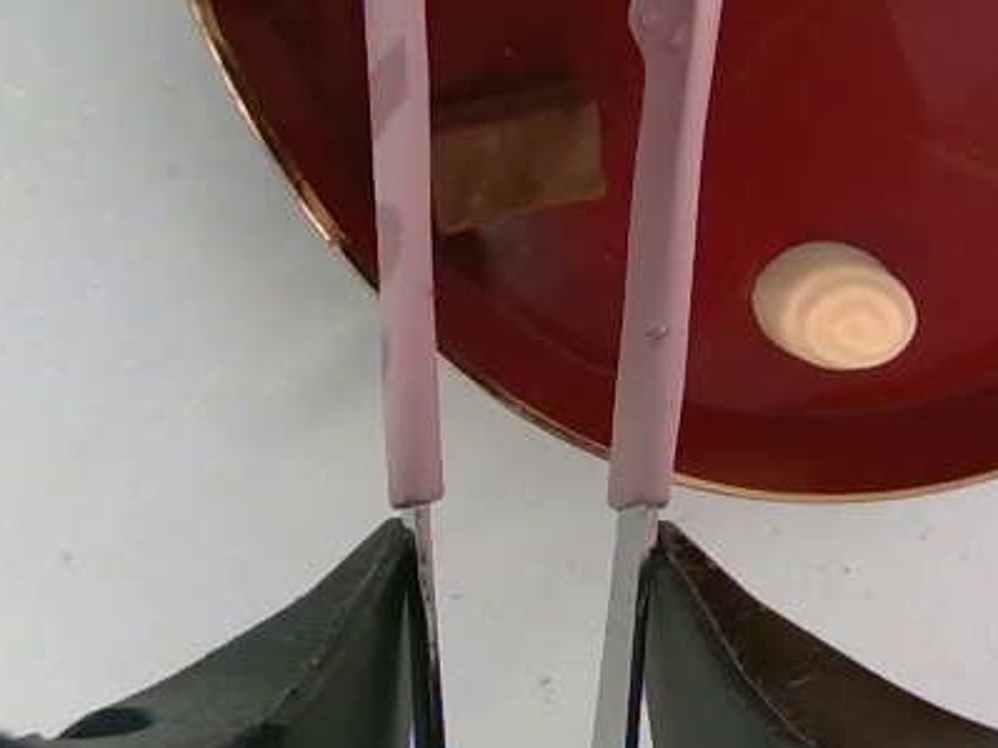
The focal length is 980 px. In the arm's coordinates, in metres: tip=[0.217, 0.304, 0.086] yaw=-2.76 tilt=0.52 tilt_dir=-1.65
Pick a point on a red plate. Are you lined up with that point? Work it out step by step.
Red plate: pixel (971, 83)
Spot straight below the gripper: (452, 374)
Offset right in the image: about 0.115 m
Offset up in the image: about 0.056 m
Image right, in the arm's axes = (cos(yaw), sin(yaw)) = (cos(-2.76), sin(-2.76)) = (-0.928, -0.372)
Image up, in the arm's axes = (-sin(yaw), cos(yaw)) = (0.372, -0.928)
Move = offset right * image right + offset up * image up = 0.115 * (-0.928, -0.372) + 0.056 * (0.372, -0.928) = (-0.086, -0.095) m
Goal = tip + move = (0.217, 0.304) + (-0.086, -0.095) = (0.131, 0.209) m
Length of the move = sqrt((-0.086)^2 + (-0.095)^2) = 0.128 m
Lined up (within 0.02 m)? 0.128 >= 0.02, so no
